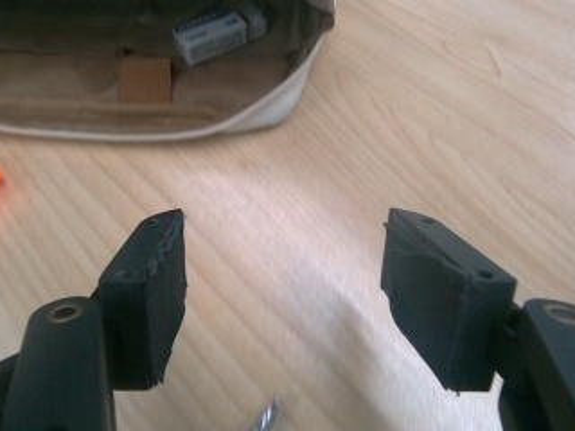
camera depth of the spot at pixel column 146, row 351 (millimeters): 69
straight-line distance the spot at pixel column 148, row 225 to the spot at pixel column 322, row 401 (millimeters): 83
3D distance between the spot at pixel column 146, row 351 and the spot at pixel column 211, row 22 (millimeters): 152
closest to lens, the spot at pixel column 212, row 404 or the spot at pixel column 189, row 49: spot at pixel column 212, row 404
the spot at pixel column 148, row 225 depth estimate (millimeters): 90
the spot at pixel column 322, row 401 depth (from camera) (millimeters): 129
